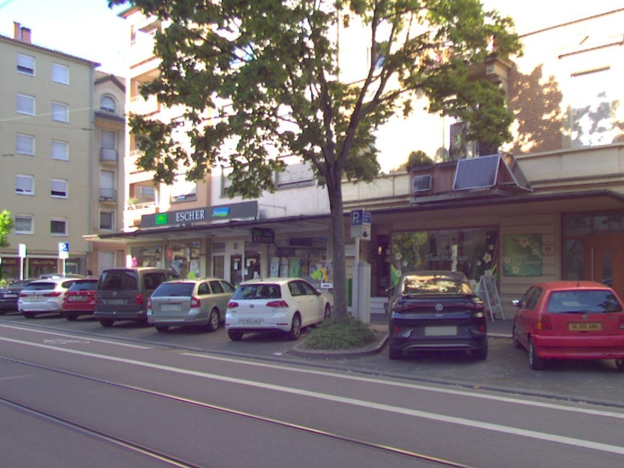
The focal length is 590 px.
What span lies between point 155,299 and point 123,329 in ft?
9.47

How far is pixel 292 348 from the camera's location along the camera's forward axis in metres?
12.1

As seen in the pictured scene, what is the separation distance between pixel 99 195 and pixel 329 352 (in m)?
40.6

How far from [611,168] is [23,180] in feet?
129

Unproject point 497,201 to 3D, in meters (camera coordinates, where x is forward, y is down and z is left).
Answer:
(15.78, -0.86, -5.03)

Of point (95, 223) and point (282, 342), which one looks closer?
point (282, 342)

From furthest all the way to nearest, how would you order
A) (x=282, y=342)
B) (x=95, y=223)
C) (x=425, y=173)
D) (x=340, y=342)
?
1. (x=95, y=223)
2. (x=425, y=173)
3. (x=282, y=342)
4. (x=340, y=342)

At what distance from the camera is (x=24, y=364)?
10.4 meters

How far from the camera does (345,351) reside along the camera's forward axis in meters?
11.4

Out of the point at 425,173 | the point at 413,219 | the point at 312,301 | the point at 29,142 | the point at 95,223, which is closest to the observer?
the point at 312,301

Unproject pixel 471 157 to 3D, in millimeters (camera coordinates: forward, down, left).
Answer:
(18649, -2360, -5082)

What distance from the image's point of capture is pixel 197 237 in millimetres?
27879

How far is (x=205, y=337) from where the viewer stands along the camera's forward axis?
15437 mm

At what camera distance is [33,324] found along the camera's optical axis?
2035 cm

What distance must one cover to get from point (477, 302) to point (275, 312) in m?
5.09

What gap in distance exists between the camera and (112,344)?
14560mm

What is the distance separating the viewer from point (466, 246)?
774 inches

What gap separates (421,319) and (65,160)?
40.9 metres

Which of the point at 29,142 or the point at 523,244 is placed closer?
the point at 523,244

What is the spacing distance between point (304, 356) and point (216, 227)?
13.4 m

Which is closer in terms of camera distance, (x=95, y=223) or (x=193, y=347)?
(x=193, y=347)

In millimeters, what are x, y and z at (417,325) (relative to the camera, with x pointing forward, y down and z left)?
(10198, 1560, -1859)

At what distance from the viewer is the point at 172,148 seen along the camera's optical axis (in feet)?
44.5
